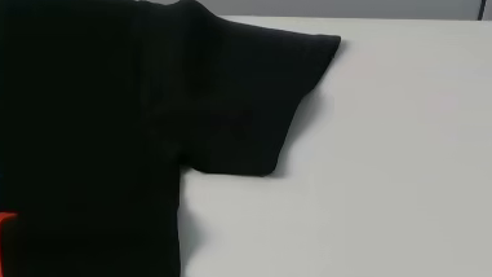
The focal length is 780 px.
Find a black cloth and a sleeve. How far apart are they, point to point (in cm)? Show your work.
Black cloth: pixel (17, 141), depth ≈ 56.3 cm
Sleeve: pixel (224, 83), depth ≈ 60.3 cm
Gap across the image ≈ 15.6 cm
Depth gap = 60.3 - 56.3 = 4.0 cm
Distance = √(gap across the image² + depth gap²) = √(15.6² + 4.0²) = 16.1 cm
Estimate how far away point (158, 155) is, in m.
0.55
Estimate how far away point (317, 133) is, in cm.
56.3
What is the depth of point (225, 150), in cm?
55.0
